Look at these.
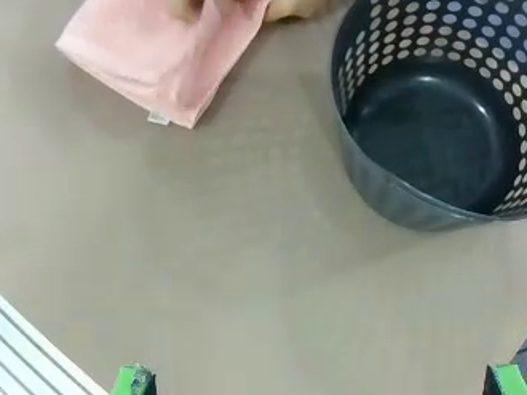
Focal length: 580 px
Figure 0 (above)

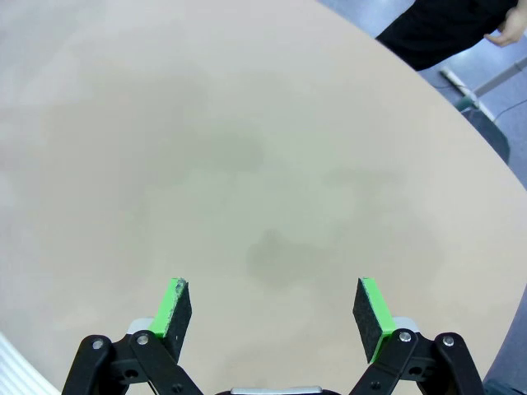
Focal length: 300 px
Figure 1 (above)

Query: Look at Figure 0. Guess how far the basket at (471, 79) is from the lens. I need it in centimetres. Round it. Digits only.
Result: 64
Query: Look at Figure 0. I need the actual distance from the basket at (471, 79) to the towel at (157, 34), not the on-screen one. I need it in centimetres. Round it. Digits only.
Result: 36
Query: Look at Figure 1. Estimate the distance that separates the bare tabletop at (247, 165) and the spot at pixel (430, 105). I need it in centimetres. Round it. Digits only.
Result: 25
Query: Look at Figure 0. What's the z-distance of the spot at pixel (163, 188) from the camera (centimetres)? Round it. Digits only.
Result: 65
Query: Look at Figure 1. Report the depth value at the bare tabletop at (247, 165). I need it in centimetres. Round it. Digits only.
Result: 29
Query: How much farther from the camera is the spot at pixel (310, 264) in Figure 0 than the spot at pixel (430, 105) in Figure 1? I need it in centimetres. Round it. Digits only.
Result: 29
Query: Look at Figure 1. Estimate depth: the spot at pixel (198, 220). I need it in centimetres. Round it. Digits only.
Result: 28
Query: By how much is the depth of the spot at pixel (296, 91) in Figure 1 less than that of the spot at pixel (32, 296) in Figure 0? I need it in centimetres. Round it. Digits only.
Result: 32
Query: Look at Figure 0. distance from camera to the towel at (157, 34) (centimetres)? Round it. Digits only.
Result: 63
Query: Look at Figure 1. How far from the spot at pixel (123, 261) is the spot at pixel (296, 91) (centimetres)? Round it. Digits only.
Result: 26
